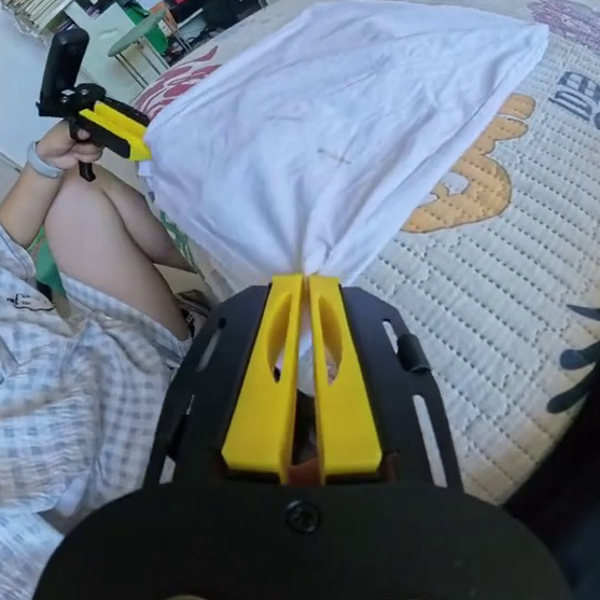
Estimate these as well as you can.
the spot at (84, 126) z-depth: 244 millimeters.
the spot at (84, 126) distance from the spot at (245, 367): 339 millimeters.
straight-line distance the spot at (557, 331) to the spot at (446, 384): 65 millimeters.
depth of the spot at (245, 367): 80 millimeters.
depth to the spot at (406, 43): 216 millimeters.
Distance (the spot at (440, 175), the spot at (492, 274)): 74 millimeters.
